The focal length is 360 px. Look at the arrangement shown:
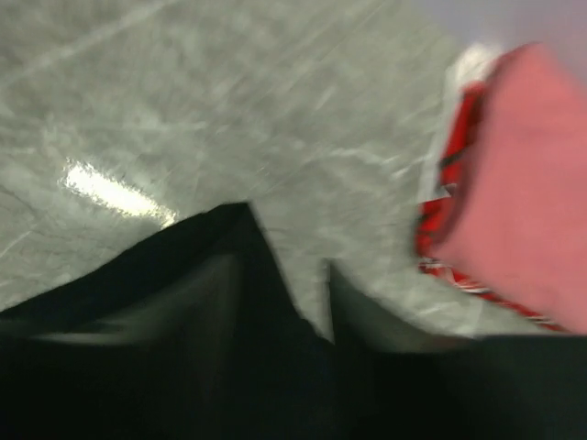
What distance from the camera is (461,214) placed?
278mm

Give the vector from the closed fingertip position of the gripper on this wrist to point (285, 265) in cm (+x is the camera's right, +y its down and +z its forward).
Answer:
(0.1, 1.6, 12.8)

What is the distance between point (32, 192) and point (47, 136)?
0.035 meters

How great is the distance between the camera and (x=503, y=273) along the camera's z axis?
0.968 ft

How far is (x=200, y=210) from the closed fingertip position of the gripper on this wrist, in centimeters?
12.2

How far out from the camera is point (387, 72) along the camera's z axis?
1.043ft

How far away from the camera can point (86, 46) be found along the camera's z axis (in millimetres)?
227

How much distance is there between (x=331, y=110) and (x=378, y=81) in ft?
0.187

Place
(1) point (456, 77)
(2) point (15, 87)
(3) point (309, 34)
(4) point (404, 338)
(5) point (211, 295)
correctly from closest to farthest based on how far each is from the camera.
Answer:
1. (4) point (404, 338)
2. (5) point (211, 295)
3. (2) point (15, 87)
4. (3) point (309, 34)
5. (1) point (456, 77)

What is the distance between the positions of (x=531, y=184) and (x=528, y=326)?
0.586 ft

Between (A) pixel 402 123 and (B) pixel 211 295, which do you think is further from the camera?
(A) pixel 402 123

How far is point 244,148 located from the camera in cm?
26.6

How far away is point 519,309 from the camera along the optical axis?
0.357m

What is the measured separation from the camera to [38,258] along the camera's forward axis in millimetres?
215

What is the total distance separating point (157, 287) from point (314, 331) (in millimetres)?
123

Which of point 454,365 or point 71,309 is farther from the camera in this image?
point 71,309

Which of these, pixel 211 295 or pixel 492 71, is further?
pixel 492 71

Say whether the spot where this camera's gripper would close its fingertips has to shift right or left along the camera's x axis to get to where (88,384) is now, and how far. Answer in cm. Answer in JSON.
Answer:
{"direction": "left", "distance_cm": 2.4}

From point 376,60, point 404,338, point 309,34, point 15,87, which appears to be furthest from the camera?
point 376,60

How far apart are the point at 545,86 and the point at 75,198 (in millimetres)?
380

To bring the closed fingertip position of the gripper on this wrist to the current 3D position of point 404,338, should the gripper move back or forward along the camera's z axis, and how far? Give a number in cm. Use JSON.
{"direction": "back", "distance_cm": 8.0}

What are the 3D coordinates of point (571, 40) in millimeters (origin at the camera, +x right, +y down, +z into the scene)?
(245, -159, 311)

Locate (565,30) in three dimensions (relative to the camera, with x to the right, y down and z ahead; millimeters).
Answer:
(235, -165, 306)

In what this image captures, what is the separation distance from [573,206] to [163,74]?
1.191ft

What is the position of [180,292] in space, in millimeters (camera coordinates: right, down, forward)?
(-32, 20, 101)

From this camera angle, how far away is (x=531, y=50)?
308mm

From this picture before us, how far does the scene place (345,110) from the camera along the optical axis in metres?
0.300
